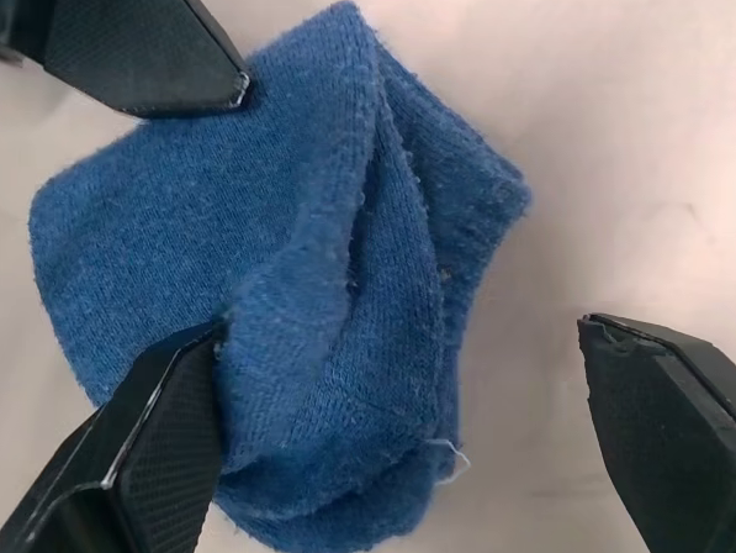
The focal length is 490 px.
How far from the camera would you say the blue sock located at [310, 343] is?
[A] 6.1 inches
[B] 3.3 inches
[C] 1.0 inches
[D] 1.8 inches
B
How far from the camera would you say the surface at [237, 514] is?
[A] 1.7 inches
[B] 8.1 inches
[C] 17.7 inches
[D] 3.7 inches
D
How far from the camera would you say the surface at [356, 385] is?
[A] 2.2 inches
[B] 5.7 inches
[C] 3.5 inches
C
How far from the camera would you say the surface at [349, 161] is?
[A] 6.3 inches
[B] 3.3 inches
B
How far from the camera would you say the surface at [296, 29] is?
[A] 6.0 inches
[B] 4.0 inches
B
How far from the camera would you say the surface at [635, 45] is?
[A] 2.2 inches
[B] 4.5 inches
B
